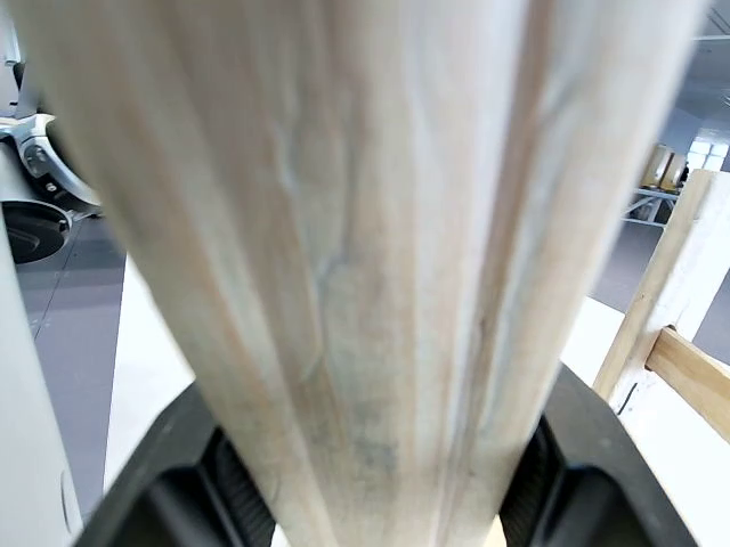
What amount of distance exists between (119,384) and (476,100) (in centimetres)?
35.7

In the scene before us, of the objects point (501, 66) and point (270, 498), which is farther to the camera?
point (270, 498)

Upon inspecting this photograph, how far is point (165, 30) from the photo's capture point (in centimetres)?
3.3

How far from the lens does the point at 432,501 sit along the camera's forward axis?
0.204ft

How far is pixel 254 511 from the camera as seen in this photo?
0.06m

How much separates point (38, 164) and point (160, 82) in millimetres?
279

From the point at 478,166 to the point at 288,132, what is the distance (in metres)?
0.02

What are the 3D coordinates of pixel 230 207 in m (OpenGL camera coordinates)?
(-0.017, 0.009, -0.039)

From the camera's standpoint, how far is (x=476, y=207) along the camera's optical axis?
4.0 cm

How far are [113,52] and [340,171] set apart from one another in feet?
0.08

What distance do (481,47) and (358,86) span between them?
0.01 metres

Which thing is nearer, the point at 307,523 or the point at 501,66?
the point at 501,66

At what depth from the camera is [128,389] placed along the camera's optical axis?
28.8 cm

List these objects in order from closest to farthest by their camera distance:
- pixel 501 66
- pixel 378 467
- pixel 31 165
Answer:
1. pixel 501 66
2. pixel 378 467
3. pixel 31 165

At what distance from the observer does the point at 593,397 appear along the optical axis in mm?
63

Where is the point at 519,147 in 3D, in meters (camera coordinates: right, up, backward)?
(0.015, 0.015, -0.037)

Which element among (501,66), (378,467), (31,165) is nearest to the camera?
(501,66)

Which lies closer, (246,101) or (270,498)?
(246,101)

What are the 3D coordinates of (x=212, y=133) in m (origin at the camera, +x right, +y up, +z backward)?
(-0.017, 0.016, -0.036)

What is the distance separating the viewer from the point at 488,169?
3.8cm

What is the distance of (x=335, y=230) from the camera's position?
0.04 m

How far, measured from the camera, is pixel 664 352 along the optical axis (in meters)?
0.20
